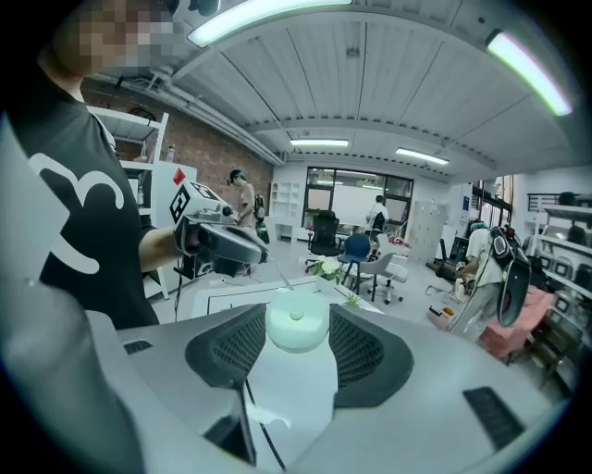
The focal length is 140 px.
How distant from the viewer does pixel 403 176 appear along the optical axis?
358.1 centimetres

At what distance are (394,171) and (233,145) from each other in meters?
4.596

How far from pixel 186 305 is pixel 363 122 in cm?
384.1

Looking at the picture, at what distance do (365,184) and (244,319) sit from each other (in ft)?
16.027

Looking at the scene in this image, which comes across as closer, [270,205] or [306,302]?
[306,302]

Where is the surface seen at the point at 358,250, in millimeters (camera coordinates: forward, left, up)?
(2142, -1000, -227)

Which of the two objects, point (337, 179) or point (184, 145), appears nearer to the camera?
point (184, 145)

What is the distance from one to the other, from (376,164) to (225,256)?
15.705ft

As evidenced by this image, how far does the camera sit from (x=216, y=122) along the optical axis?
1.736 meters

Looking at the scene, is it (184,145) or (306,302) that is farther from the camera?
(184,145)

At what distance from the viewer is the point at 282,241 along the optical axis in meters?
4.601

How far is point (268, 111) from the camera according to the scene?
6.813 feet

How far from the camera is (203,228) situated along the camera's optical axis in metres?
0.176

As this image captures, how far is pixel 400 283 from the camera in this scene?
2197mm

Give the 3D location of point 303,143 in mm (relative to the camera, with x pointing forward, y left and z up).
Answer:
(2675, -160, 2003)

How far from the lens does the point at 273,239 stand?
444.8 cm

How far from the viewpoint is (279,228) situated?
15.294ft
